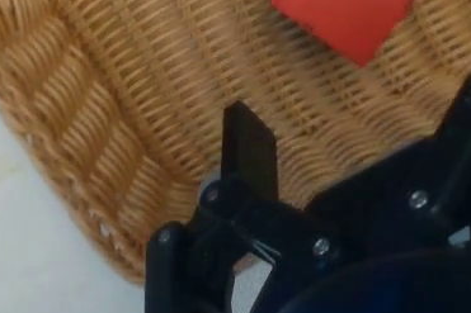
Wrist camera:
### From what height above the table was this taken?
14.8 inches.

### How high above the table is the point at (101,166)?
1.8 inches.

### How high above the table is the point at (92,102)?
1.1 inches.

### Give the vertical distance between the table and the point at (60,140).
2.3 inches.

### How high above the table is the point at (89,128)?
1.5 inches.

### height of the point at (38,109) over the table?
2.3 inches.

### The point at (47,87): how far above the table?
1.8 inches.

